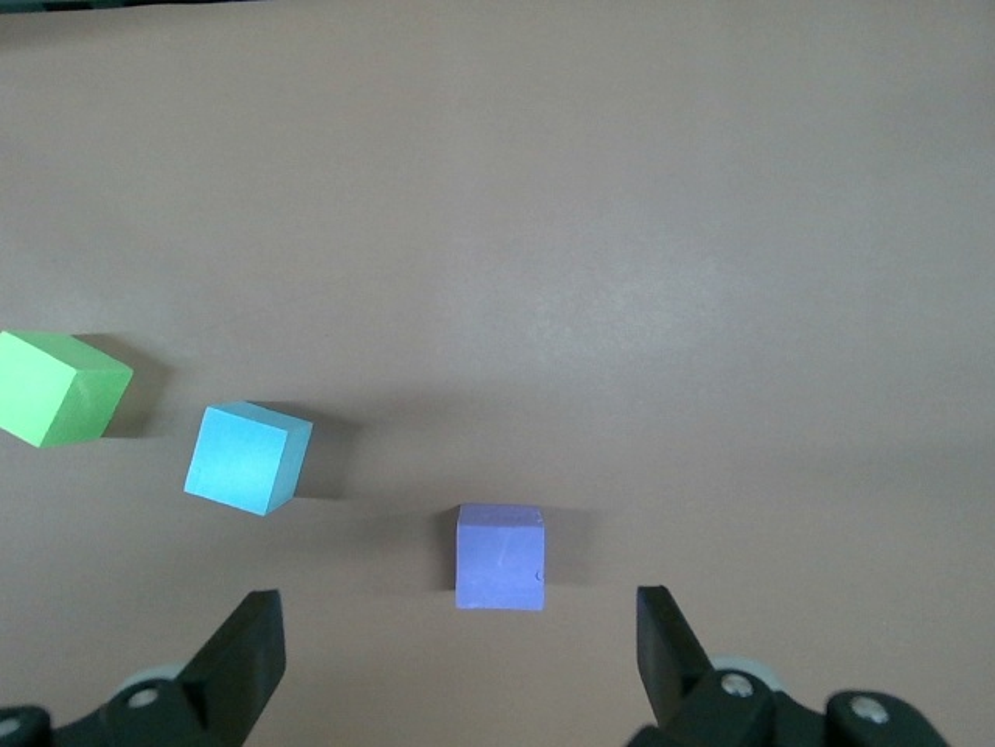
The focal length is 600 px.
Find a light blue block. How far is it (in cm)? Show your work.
Location: (251, 450)
Opposite edges: (196, 442), (299, 471)
Apparent span = sqrt((299 - 196)^2 + (471 - 442)^2) = 107 px
Real span ≈ 7.4 cm
Distance from the camera = focal length * real span / apparent span = 600 * 7.4 / 107 = 41.5 cm
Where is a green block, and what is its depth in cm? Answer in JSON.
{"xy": [64, 388], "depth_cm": 40.8}
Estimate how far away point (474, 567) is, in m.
0.409
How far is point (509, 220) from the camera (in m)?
0.461
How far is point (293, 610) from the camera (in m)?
0.470
